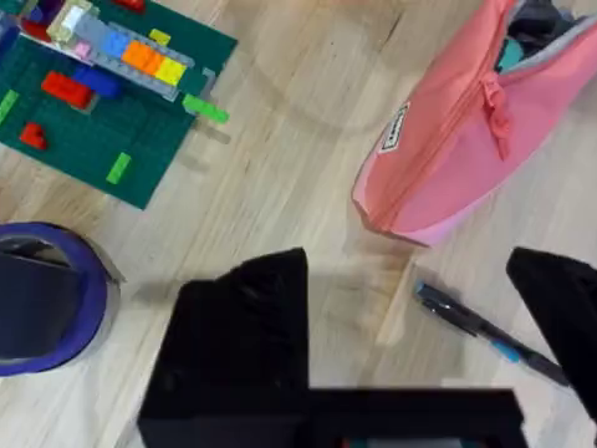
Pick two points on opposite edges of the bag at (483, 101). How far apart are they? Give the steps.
Real span ≈ 9.9 cm
Edge pixels: (433, 61), (539, 146)
Apparent span = √((539 − 433)² + (146 − 61)²) = 136 px
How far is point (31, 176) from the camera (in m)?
0.348
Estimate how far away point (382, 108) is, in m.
0.375
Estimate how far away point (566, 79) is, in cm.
30.5
